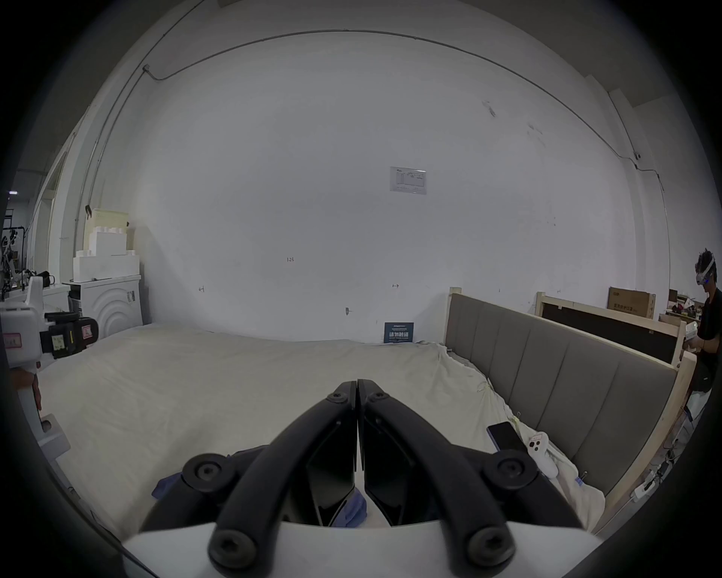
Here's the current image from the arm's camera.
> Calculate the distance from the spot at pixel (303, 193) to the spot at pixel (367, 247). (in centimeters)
49.2 centimeters
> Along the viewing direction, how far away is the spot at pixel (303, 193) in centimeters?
113.1 centimeters
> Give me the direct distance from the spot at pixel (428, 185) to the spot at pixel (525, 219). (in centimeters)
79.7 centimeters
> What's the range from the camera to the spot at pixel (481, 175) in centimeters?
115.7 centimeters
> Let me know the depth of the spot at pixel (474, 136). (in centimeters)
112.1 centimeters
